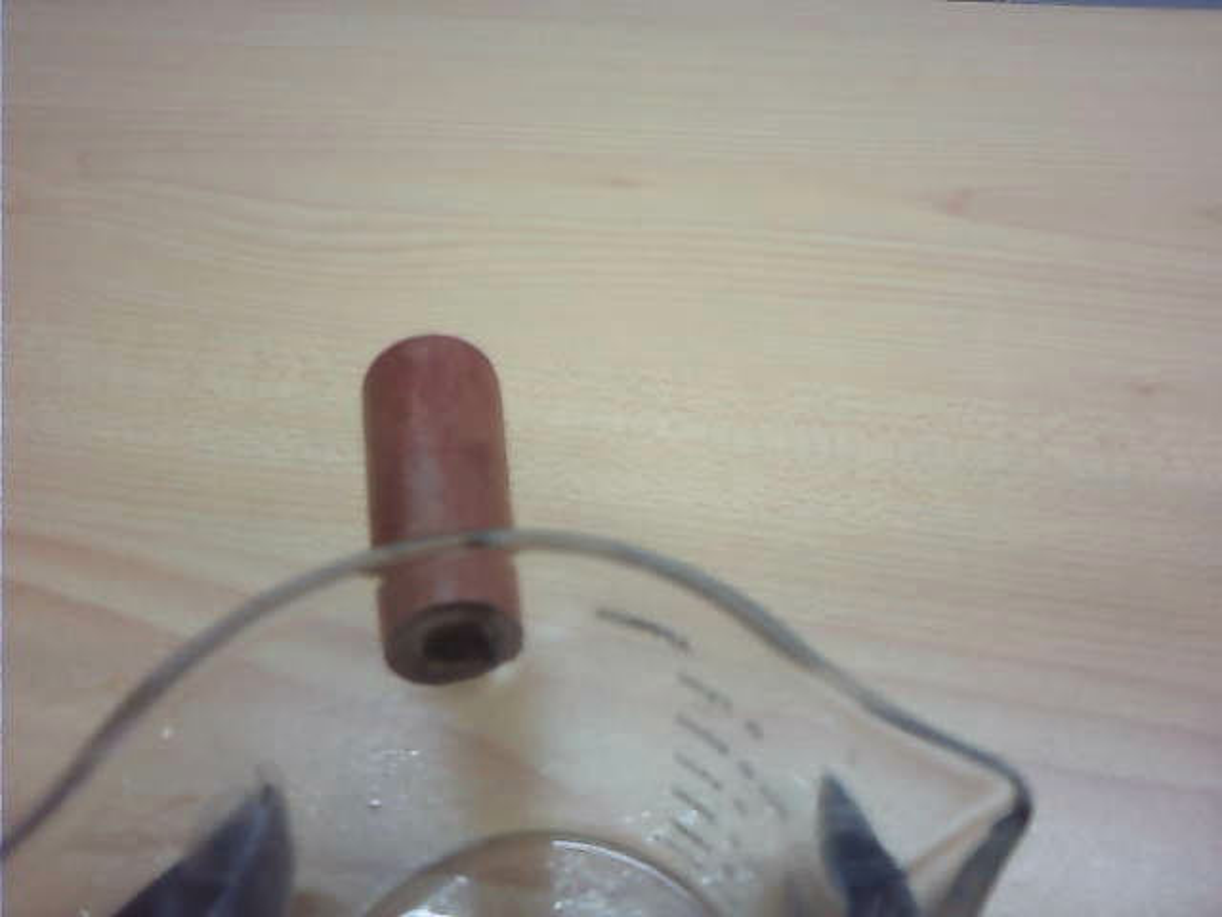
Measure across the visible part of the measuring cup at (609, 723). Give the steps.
Physical size ≈ 11.3 cm
Edges: (104, 723), (923, 723)
Size in pixels = 923 - 104 = 819 px
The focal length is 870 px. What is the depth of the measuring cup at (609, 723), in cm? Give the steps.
Depth = focal length · physical size / size in pixels = 870 · 11.3 / 819 = 12.0 cm
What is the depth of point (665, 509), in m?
0.153
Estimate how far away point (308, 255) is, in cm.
21.9
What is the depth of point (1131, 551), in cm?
14.6
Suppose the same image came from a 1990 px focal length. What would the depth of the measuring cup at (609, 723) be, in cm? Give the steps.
Depth = focal length · physical size / size in pixels = 1990 · 11.3 / 819 = 27.5 cm
